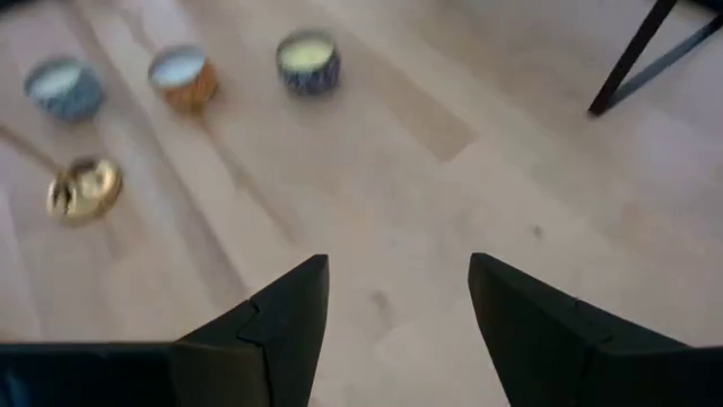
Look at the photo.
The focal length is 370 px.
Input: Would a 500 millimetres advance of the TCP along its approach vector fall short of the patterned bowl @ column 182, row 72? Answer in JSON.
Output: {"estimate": false}
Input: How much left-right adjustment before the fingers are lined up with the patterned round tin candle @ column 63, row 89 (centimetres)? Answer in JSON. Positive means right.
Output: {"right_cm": -30.0}
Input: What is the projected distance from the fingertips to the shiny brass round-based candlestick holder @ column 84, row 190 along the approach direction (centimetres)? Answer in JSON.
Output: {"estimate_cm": 20.8}
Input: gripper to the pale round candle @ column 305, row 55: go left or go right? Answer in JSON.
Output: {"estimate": "left"}
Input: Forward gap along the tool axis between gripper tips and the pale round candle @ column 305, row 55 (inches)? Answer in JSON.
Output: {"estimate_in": 11.7}
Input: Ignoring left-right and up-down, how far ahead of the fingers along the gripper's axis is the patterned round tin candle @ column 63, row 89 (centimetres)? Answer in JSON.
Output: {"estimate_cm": 27.0}
